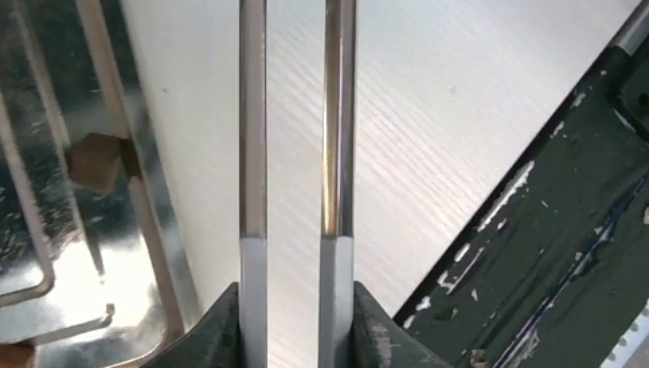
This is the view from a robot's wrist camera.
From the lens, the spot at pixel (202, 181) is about 10.9 in away.
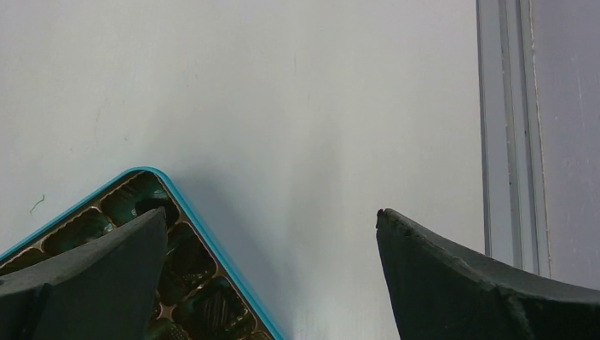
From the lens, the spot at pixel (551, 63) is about 15.2 in away.
